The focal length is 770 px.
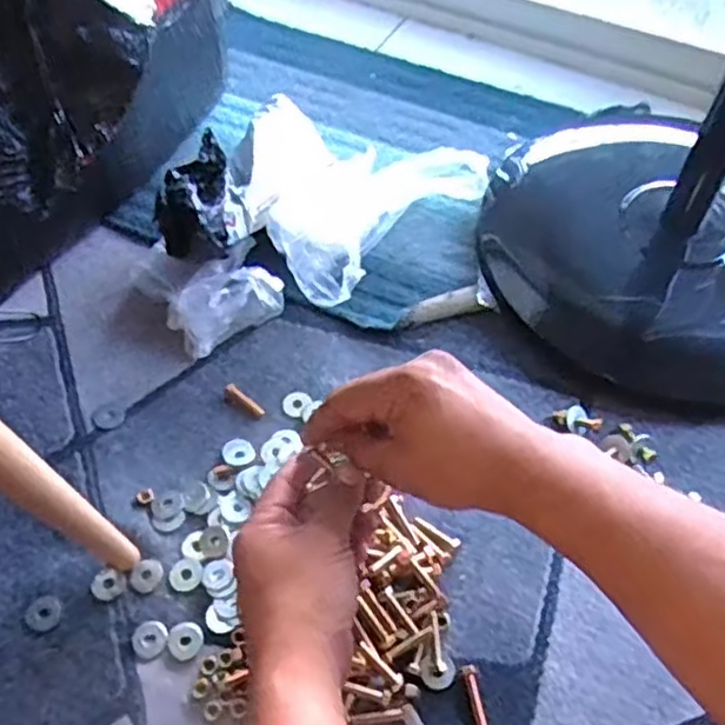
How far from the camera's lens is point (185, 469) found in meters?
0.624

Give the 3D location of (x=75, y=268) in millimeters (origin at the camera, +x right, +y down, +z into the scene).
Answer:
(-281, -92, 760)

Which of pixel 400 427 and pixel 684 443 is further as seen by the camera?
pixel 684 443

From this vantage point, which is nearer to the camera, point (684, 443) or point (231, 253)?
point (684, 443)

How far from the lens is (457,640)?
1.800 ft

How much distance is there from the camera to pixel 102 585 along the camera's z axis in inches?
22.73

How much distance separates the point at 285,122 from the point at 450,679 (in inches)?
20.42

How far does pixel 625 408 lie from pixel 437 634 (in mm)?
251

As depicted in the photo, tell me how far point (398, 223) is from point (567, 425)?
26.8 cm

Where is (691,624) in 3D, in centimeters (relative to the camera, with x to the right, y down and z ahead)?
(14.8, 11.8, 34.8)

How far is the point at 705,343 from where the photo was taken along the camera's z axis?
75.3cm

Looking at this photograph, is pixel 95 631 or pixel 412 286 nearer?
pixel 95 631

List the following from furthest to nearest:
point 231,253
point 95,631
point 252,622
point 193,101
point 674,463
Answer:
point 193,101
point 231,253
point 674,463
point 95,631
point 252,622

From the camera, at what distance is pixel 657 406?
0.656 m

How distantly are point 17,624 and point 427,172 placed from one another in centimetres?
52.4

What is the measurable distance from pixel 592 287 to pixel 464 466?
396 millimetres

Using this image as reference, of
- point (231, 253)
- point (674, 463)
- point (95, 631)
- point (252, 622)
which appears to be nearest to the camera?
point (252, 622)

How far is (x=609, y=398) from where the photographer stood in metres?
0.661

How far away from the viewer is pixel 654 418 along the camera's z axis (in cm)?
64.7

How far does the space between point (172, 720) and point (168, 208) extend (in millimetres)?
407

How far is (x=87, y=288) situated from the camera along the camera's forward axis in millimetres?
741

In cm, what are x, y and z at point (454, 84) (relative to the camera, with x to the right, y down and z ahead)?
(10.8, -32.4, 90.1)

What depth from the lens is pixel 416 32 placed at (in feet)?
3.241
